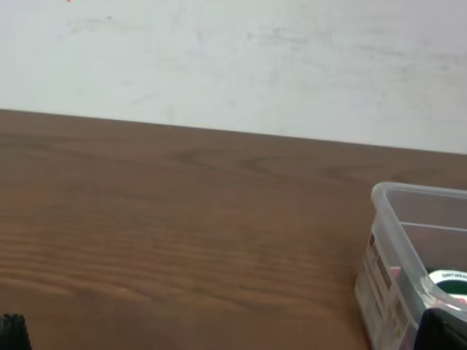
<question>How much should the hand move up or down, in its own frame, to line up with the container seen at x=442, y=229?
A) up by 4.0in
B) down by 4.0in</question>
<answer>B) down by 4.0in</answer>
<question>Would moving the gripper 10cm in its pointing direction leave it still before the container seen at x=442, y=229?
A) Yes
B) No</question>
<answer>A) Yes</answer>
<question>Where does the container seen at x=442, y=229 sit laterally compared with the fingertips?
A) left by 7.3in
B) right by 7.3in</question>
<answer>B) right by 7.3in</answer>
